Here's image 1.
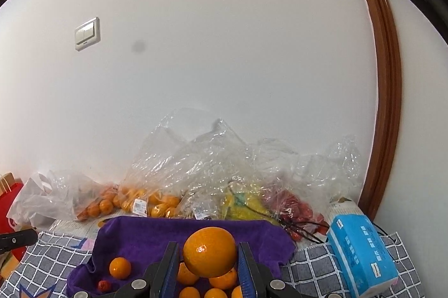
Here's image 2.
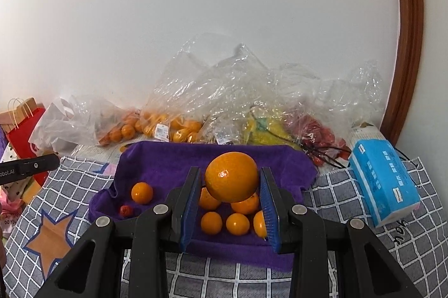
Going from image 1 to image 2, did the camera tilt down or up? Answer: Down
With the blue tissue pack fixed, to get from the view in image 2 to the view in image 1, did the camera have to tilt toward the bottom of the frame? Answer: No
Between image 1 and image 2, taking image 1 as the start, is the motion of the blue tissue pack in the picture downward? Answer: No
